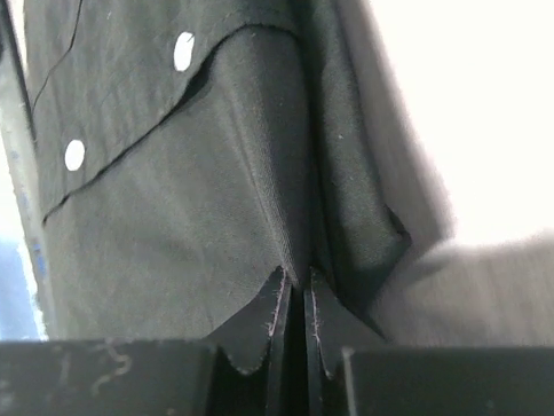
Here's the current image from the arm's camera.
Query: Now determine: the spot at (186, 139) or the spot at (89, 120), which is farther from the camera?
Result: the spot at (89, 120)
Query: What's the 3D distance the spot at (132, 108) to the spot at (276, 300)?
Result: 12.2 centimetres
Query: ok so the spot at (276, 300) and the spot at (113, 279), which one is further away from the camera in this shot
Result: the spot at (113, 279)
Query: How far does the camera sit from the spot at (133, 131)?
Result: 19.2 centimetres
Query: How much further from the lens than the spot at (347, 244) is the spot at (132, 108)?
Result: 6.2 centimetres
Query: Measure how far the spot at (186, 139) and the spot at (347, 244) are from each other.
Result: 7.7 centimetres
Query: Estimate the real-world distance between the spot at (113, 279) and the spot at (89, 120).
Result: 7.6 centimetres
